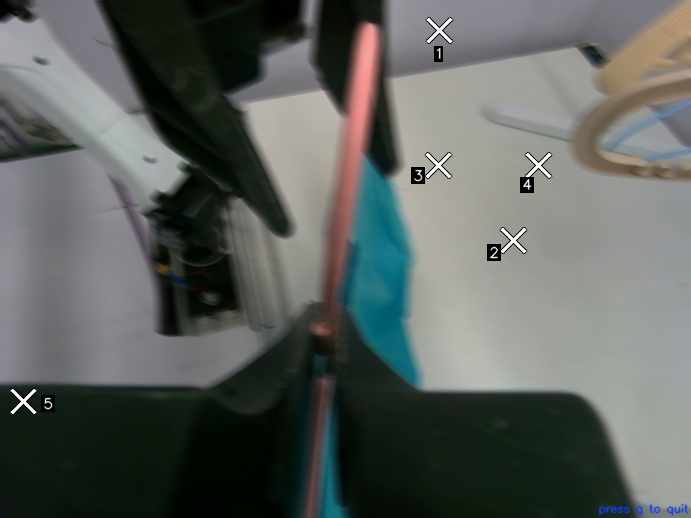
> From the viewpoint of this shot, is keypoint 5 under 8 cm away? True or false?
true
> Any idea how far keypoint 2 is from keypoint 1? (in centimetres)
41.8 cm
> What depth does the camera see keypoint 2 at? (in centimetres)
61.0 cm
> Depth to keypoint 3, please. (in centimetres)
67.5 cm
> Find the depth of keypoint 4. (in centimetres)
67.8 cm
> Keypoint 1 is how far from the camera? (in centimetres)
75.4 cm
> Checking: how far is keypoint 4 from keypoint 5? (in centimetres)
74.7 cm
